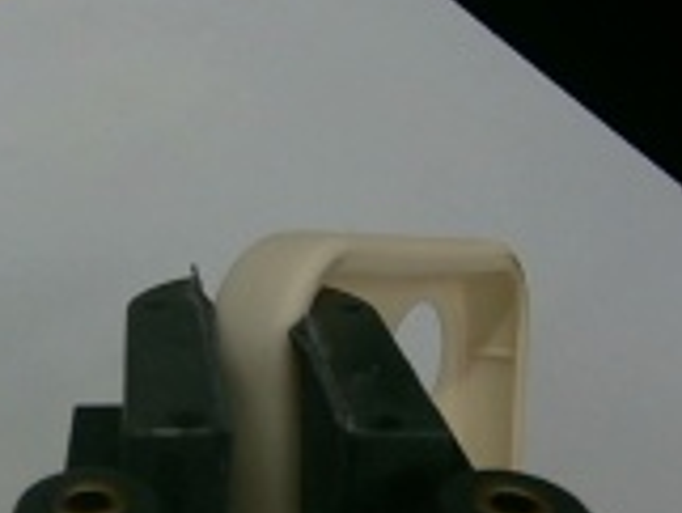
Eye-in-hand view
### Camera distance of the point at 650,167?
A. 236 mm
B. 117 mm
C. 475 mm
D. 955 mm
C.

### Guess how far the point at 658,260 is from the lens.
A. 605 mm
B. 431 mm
B.

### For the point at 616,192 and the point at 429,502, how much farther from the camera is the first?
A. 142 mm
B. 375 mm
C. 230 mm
B.

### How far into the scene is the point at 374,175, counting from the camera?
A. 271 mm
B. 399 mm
B.

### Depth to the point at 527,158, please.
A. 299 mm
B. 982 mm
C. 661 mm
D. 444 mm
D.

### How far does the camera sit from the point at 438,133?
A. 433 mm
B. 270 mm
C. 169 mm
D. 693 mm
A.

